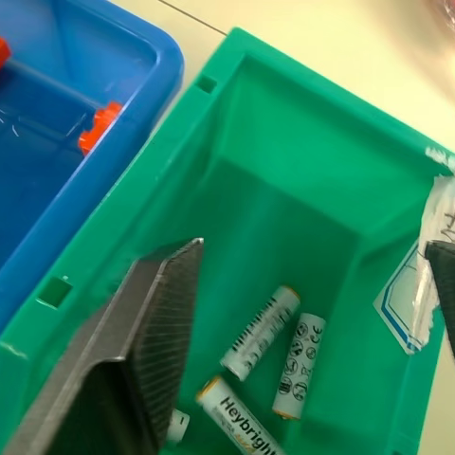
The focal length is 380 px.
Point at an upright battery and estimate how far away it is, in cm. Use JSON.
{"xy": [299, 363], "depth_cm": 18.8}
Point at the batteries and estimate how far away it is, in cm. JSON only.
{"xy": [236, 414], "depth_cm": 16.9}
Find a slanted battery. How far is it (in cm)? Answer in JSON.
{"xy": [259, 332], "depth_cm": 18.7}
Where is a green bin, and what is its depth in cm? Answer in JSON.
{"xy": [273, 181], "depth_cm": 22.1}
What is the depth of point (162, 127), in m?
0.132
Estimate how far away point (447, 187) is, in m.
0.153
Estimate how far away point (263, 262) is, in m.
0.209
